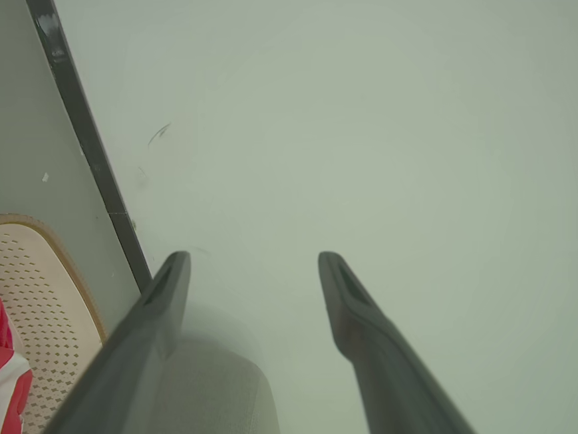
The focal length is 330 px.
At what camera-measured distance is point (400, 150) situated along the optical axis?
1.771 feet

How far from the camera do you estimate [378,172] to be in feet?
1.844

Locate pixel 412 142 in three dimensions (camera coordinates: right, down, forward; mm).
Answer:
(195, -118, 533)

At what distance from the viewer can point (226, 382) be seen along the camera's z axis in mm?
616

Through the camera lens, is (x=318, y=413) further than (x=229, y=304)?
Yes

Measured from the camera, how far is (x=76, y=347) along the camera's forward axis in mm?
428

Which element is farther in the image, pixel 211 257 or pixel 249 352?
pixel 249 352

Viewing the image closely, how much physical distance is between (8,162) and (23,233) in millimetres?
184

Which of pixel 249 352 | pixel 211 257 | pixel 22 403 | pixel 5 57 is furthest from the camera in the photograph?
pixel 249 352

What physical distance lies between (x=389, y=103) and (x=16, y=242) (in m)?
0.534

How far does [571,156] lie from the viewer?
0.507 metres

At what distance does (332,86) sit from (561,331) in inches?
26.33

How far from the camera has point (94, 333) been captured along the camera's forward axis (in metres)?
0.423

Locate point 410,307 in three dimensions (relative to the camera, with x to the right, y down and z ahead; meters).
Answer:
(0.252, 0.191, 0.703)

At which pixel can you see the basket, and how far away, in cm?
(48, 284), 38.1 cm

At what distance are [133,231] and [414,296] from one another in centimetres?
61.2

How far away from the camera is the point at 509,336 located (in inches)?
27.75

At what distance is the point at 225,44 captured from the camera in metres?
0.479
